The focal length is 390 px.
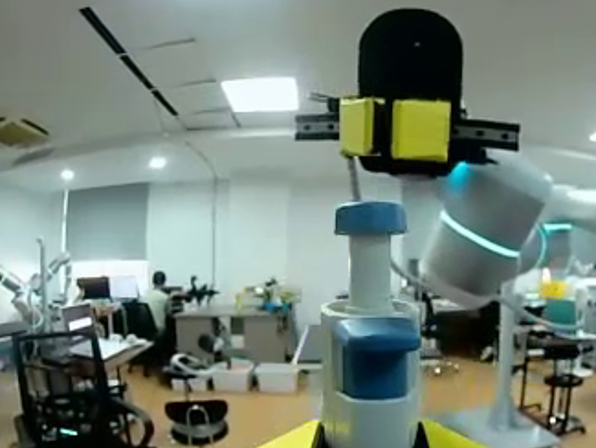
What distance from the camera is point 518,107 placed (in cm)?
310.2

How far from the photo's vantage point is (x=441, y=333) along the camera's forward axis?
4651mm

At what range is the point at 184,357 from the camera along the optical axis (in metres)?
2.573

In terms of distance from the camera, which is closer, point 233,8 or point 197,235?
point 233,8

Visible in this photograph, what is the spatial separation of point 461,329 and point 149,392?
3.873 metres

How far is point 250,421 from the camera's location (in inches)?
109.81

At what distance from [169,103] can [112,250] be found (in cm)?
313.8

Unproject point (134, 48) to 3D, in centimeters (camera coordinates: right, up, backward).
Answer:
(-114.7, 120.9, -231.2)

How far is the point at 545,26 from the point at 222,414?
2872mm

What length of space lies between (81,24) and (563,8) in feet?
9.223

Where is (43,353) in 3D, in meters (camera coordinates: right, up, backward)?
(-1.222, -0.532, -1.465)

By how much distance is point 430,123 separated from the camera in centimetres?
15.2

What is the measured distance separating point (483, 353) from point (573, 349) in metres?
2.236

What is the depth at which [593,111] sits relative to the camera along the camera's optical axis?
109.04 inches

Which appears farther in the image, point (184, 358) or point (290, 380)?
point (290, 380)

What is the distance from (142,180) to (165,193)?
43.3 centimetres

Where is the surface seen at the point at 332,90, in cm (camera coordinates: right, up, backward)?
(26.1, 113.3, -317.2)

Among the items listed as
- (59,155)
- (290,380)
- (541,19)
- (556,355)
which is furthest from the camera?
(59,155)

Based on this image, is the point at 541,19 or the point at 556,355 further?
the point at 556,355

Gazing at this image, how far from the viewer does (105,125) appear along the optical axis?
358.3 centimetres

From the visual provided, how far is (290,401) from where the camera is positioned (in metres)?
3.271

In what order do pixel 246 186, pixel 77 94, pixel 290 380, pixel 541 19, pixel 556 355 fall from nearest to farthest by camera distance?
pixel 541 19, pixel 556 355, pixel 77 94, pixel 290 380, pixel 246 186

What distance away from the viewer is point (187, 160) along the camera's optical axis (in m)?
4.659
